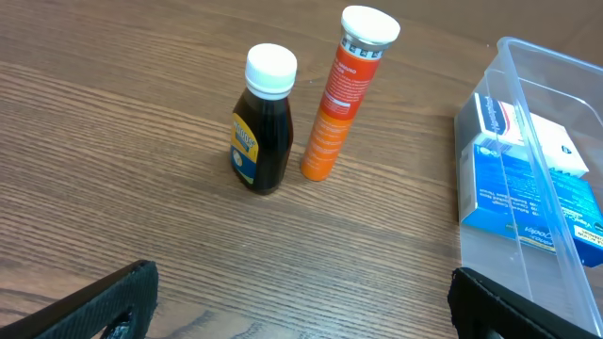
jaw alignment to the orange tube ... Right 2.8 centimetres, up 2.9 centimetres.
fingertip distance (the container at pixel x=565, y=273) ... 15.6 centimetres.
the white cap left or right of hand ... Left.
the white cap vertical misalignment, end effector frame ... Up 4.7 centimetres.
the orange tube forward distance from tips along the approach axis ... 13.0 centimetres.
